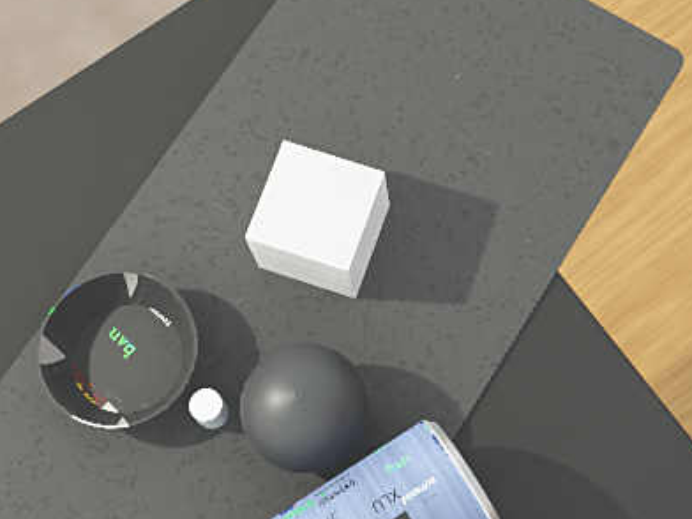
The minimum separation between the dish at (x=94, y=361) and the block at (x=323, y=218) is 1.7 inches.
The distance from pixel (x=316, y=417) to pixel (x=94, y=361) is 5.7 inches.
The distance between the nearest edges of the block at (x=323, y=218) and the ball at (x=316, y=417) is 1.5 inches.
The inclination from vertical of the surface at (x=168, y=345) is 90 degrees.
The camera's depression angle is 73 degrees.
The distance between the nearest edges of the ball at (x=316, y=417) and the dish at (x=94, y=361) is 1.2 inches.
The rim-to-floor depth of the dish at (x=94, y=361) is 1.0 inches.
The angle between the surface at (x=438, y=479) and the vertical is 84 degrees.
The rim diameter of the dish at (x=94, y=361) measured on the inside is 3.2 inches.
